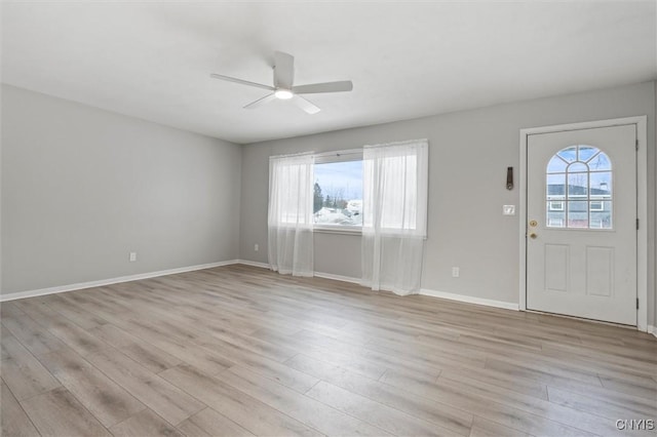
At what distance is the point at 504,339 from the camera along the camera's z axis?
277 cm

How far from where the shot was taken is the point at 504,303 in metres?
3.71

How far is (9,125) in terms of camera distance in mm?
3539

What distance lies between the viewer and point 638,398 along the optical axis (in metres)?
1.87

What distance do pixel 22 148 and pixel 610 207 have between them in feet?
22.1

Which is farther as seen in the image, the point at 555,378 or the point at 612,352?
the point at 612,352

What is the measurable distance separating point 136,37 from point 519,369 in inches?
157

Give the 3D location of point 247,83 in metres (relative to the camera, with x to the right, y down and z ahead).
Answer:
(-0.67, -1.13, 2.50)

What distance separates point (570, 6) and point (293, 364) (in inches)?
124

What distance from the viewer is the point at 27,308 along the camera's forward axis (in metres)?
3.31

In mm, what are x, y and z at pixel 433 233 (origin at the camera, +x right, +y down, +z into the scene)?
(1475, 209, 4207)

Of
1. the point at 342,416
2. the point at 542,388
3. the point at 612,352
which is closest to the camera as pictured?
the point at 342,416

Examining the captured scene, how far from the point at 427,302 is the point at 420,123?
8.16ft

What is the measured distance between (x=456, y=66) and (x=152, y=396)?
3.55 meters

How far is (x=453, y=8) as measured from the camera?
206 centimetres

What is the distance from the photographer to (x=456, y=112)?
4039 millimetres

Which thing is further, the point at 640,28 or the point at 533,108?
the point at 533,108

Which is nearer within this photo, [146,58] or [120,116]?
[146,58]

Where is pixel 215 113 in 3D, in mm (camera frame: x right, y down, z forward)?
(-1648, -1529, 4359)

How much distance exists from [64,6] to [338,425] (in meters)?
3.30

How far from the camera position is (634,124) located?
3092 mm

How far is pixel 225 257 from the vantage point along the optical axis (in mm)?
6242

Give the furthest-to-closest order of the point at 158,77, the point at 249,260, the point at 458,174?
1. the point at 249,260
2. the point at 458,174
3. the point at 158,77
